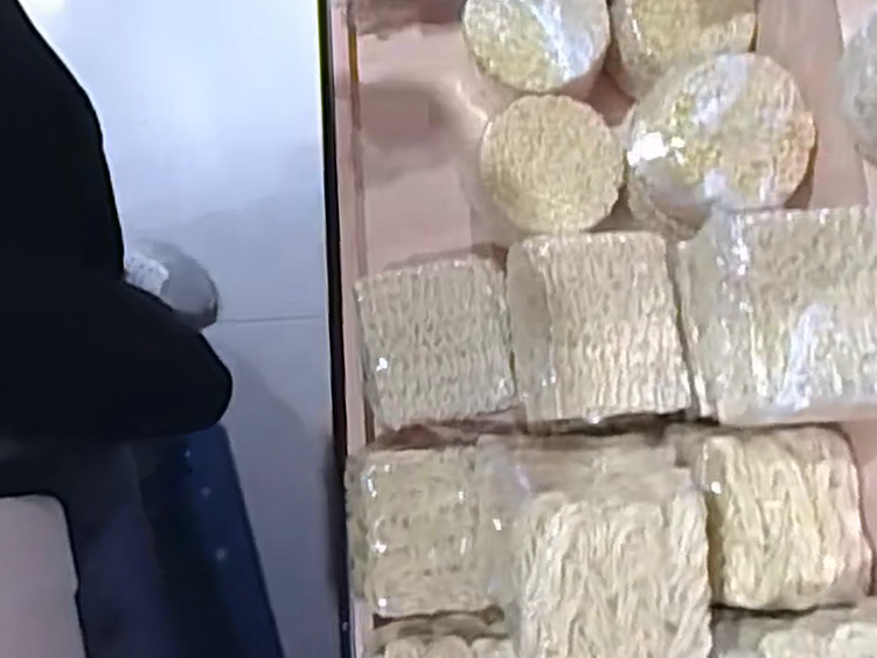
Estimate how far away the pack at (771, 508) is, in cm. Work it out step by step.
Opposite edges: (672, 436), (866, 596)
Real span ~ 16.9 cm
Apparent span = sqrt((866 - 672)**2 + (596 - 436)**2) = 251 px
Focal length ~ 910 px
Depth = focal length * real span / apparent span = 910 * 16.9 / 251 = 61.3 cm
